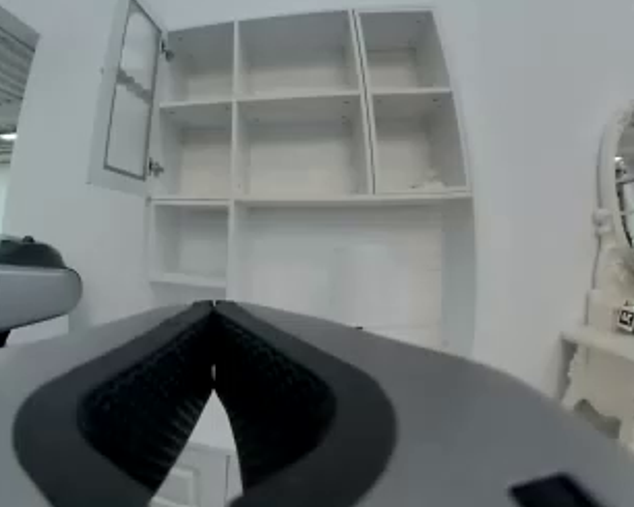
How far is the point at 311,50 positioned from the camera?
1.105 m

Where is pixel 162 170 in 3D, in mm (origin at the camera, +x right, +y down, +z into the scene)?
(-525, -272, 962)

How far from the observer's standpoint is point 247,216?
3.787 feet

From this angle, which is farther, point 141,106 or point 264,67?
point 264,67

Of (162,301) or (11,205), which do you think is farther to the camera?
(11,205)

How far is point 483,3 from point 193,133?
1.461m

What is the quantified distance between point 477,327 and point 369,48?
106.0cm

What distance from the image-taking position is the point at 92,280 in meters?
1.183

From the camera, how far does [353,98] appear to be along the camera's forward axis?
94.3 cm

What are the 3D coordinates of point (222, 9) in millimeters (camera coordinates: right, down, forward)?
(-379, -1129, 1118)

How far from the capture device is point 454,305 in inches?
44.14

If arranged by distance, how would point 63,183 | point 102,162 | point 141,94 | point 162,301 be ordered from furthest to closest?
point 63,183 → point 162,301 → point 141,94 → point 102,162

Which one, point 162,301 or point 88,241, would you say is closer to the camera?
point 162,301

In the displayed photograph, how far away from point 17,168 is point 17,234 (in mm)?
388

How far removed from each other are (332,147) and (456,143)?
17.24 inches

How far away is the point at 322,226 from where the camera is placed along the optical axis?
1193 millimetres

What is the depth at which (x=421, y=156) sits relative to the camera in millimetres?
1174

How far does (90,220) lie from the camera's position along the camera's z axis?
1.168m

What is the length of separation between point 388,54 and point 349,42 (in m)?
0.259

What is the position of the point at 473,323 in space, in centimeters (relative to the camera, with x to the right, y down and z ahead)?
(47.5, 22.4, 99.8)

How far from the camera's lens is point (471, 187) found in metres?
0.940

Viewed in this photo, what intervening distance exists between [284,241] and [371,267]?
1.087 ft

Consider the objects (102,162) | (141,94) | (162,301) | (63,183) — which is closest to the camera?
(102,162)
